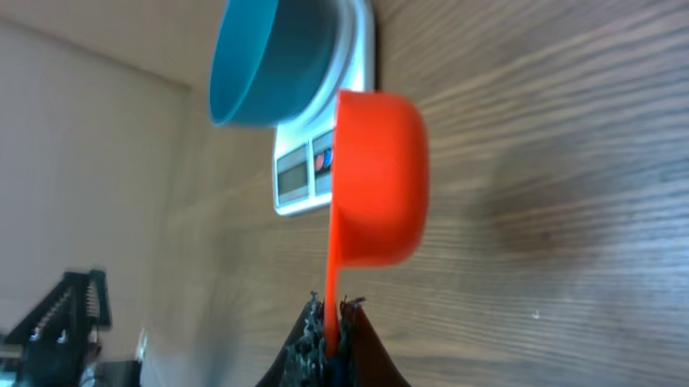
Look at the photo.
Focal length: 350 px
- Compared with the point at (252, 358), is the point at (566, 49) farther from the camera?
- No.
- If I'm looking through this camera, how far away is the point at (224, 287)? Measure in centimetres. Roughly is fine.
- 49 cm.
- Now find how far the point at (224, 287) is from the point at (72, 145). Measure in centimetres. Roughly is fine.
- 68 cm.
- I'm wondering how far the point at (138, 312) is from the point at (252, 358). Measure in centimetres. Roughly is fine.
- 72 cm.
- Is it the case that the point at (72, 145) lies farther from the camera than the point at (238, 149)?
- Yes.
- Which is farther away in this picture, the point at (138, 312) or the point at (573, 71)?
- The point at (138, 312).
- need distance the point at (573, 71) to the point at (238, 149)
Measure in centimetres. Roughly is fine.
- 46 cm.
